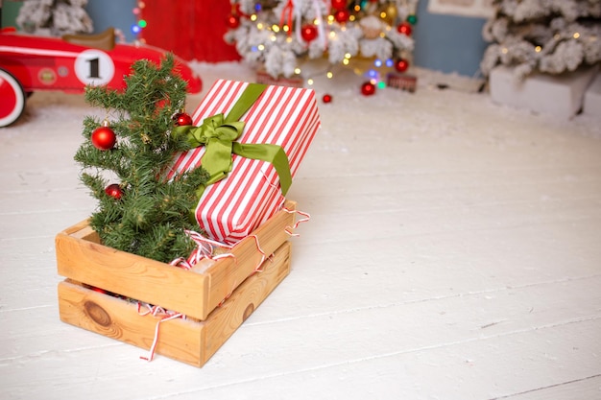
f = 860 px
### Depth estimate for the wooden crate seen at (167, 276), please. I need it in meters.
Approximately 1.424 m

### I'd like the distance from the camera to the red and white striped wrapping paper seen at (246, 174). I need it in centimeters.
Approximately 161.0 cm

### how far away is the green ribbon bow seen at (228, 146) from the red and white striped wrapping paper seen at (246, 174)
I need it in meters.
Approximately 0.063 m

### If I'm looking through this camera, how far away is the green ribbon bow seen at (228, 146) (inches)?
Approximately 63.7 in

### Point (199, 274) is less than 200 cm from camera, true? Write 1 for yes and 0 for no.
1

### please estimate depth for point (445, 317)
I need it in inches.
Approximately 65.8 in

